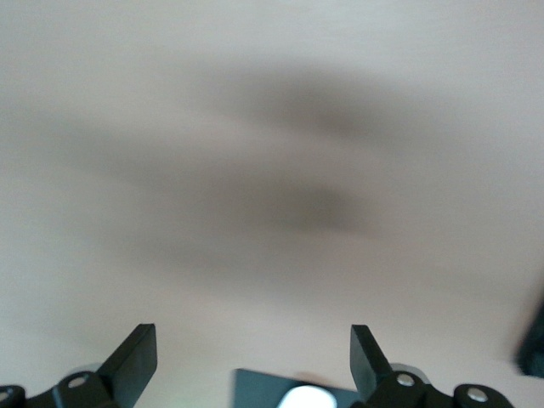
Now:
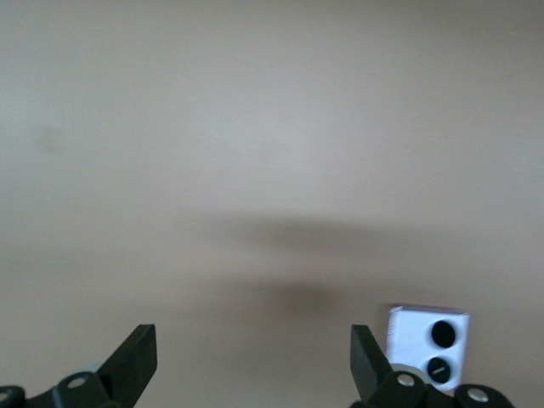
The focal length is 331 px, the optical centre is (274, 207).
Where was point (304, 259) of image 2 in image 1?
[490, 187]
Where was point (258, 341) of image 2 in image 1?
[393, 269]
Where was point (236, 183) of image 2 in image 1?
[434, 62]
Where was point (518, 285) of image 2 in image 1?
out of view
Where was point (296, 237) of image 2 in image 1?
[492, 156]
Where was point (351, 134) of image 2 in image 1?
out of view
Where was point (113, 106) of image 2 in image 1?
out of view
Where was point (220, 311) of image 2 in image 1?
[356, 231]
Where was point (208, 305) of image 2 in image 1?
[343, 223]
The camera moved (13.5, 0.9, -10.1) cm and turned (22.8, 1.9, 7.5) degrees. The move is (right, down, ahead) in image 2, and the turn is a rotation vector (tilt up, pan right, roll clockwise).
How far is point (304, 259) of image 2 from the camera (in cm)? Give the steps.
Match in image 1: (490, 187)
Lens distortion: small
Without the rotation = (490, 187) rotated by (-22.8, -1.9, -7.5) degrees = (487, 293)
Parallax in x = 487 − 304 = 183 px
Pixels from centre = 487 − 274 = 213 px
Depth = (focal length × move right − pixels from centre × move ahead) ÷ parallax = (331 × 13.5 − 213 × (-10.1)) ÷ 183 = (4468.5 − (-2151.3)) ÷ 183 = 6619.8 ÷ 183 = 36.2 cm
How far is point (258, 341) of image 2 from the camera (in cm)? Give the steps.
Match in image 1: (393, 269)
Lens distortion: small
Without the rotation = (393, 269) rotated by (-22.8, -1.9, -7.5) degrees = (417, 403)
Parallax in x = 417 − 258 = 159 px
Pixels from centre = 417 − 274 = 143 px
Depth = (focal length × move right − pixels from centre × move ahead) ÷ parallax = (331 × 13.5 − 143 × (-10.1)) ÷ 159 = (4468.5 − (-1444.3)) ÷ 159 = 5912.8 ÷ 159 = 37.2 cm
